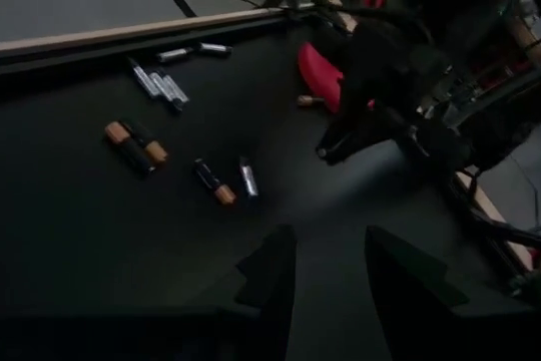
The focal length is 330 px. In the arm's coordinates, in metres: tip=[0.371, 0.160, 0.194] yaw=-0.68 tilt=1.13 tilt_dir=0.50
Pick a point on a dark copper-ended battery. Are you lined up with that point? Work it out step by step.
Dark copper-ended battery: pixel (224, 194)
Spot straight below the gripper: (148, 335)
Gap right in the image ≈ 0.030 m
Gap up in the image ≈ 0.123 m
Image right, in the arm's axes = (cos(yaw), sin(yaw)) = (cos(-0.68), sin(-0.68)) = (0.778, -0.629)
Image up, in the arm's axes = (-sin(yaw), cos(yaw)) = (0.629, 0.778)
Move = gap right × image right + gap up × image up = 0.030 × (0.778, -0.629) + 0.123 × (0.629, 0.778) = (0.101, 0.077) m
Target = tip + move = (0.371, 0.160) + (0.101, 0.077) = (0.472, 0.237) m
Length of the move = √(0.101² + 0.077²) = 0.127 m
Lined up (within 0.02 m)? 0.127 ≥ 0.02, so no
